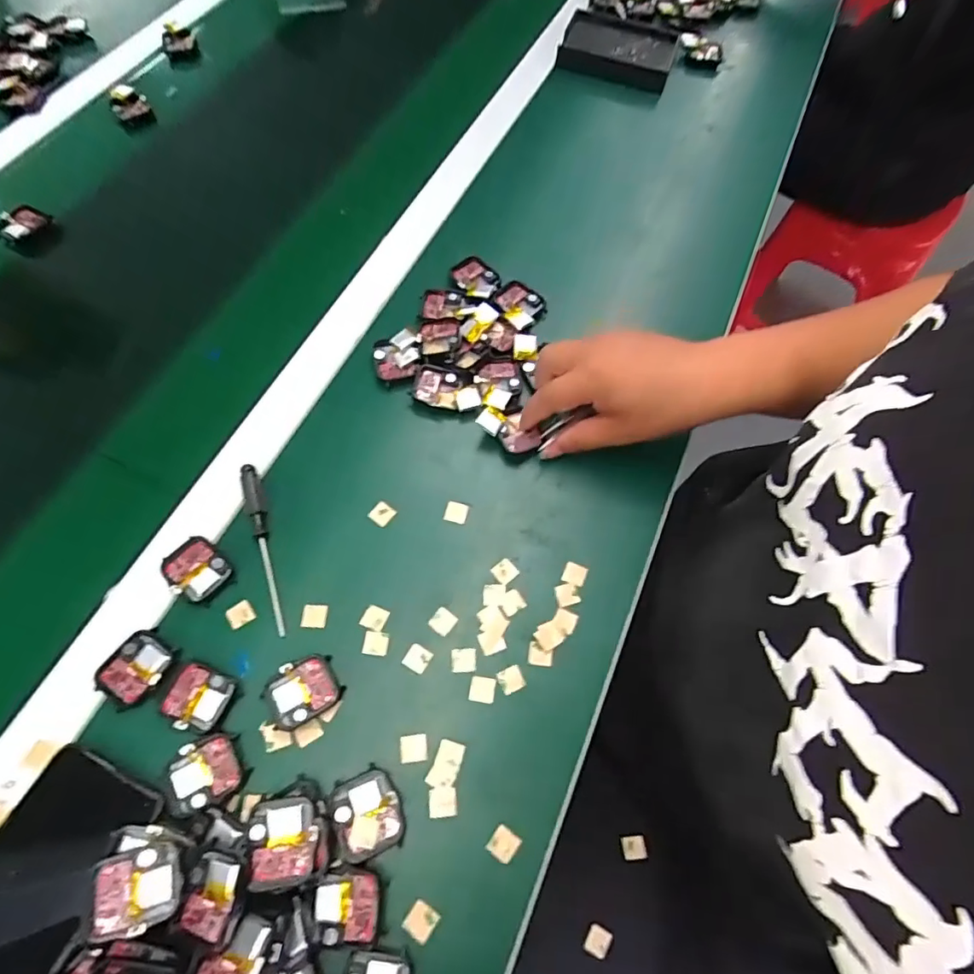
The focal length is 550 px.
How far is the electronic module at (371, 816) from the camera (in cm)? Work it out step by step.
Opposite edges: (356, 776), (374, 857)
True size ≈ 5.0 cm
Size in pixels = √((374 - 356)² + (857 - 776)²) = 83 px
Distance = focal length × true size / size in pixels = 550 × 5.0 / 83 = 33.1 cm
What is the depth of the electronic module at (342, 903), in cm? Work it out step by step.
Opposite edges: (350, 869), (350, 946)
True size ≈ 4.3 cm
Size in pixels = 946 - 869 = 77 px
Distance = focal length × true size / size in pixels = 550 × 4.3 / 77 = 30.7 cm
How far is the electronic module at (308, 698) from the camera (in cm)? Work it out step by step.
Opposite edges: (270, 717), (338, 679)
True size ≈ 5.1 cm
Size in pixels = √((338 - 270)² + (717 - 679)²) = 78 px
Distance = focal length × true size / size in pixels = 550 × 5.1 / 78 = 36.0 cm
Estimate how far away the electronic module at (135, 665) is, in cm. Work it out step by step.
Opposite edges: (163, 641), (108, 698)
True size ≈ 5.2 cm
Size in pixels = √((163 - 108)² + (698 - 641)²) = 79 px
Distance = focal length × true size / size in pixels = 550 × 5.2 / 79 = 36.2 cm
